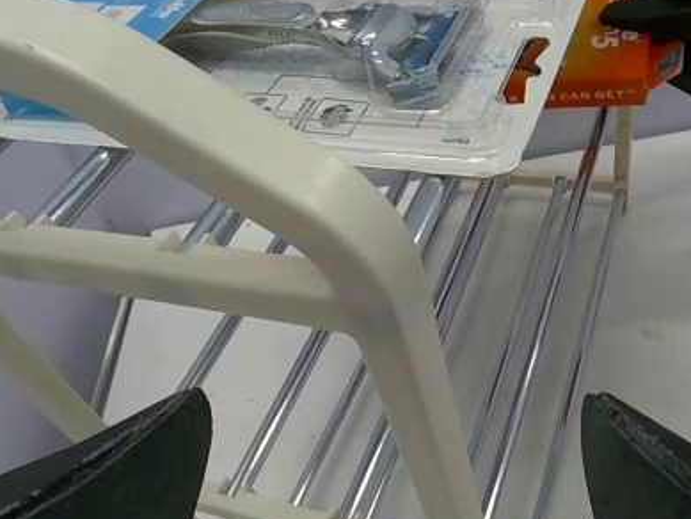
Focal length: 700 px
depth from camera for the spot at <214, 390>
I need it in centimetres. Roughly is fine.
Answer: 62 cm
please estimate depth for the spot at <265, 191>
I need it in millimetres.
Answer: 140 mm
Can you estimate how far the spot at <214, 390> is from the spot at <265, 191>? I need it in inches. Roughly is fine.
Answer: 20 in
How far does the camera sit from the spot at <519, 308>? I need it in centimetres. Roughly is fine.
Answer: 59 cm
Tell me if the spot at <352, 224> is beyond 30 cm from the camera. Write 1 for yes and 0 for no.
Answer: 0
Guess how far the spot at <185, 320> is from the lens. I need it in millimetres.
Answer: 699 mm
